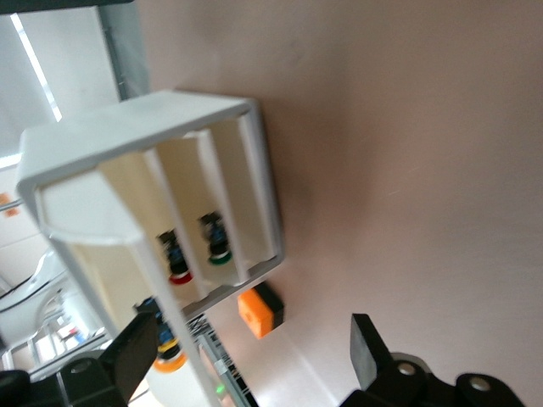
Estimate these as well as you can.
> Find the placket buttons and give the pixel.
Not visible.
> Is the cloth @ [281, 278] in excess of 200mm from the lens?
Cloth not found.
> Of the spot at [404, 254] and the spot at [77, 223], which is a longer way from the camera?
The spot at [404, 254].
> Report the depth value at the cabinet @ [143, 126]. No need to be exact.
409mm.
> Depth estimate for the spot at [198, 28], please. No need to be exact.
506mm.
